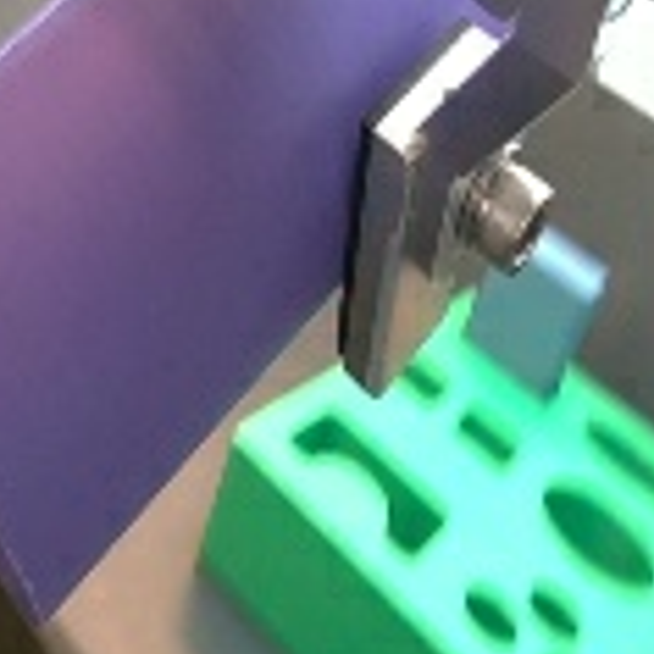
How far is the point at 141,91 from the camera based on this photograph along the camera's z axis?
0.120 metres

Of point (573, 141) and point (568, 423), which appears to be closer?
point (568, 423)

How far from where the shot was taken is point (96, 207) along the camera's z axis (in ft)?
0.374

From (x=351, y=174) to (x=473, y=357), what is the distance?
33.6 cm

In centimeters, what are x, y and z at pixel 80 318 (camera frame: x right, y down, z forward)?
(-3.3, -0.1, 11.1)

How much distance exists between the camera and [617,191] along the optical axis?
1.830 feet

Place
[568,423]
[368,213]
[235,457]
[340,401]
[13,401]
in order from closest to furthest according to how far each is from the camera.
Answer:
[13,401] < [368,213] < [235,457] < [340,401] < [568,423]

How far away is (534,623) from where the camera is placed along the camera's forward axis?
0.328 metres

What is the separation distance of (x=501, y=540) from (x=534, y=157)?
27.6 cm

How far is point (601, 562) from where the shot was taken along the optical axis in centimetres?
41.5

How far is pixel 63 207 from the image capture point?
0.112 m

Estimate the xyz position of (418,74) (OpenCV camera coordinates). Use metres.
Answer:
(0.013, -0.027, 0.126)

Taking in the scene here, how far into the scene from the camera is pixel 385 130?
122 millimetres

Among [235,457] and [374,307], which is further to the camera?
[235,457]

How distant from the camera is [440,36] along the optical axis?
0.425 ft

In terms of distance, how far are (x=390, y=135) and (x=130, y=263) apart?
0.124 feet

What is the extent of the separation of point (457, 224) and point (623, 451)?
36.7 cm

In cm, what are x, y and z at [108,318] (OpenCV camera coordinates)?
(-2.9, -0.1, 11.3)

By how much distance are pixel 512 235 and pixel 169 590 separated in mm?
244

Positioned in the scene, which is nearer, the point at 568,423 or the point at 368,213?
the point at 368,213

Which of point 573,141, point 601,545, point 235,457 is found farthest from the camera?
point 573,141

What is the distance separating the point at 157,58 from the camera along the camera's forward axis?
12.3 cm
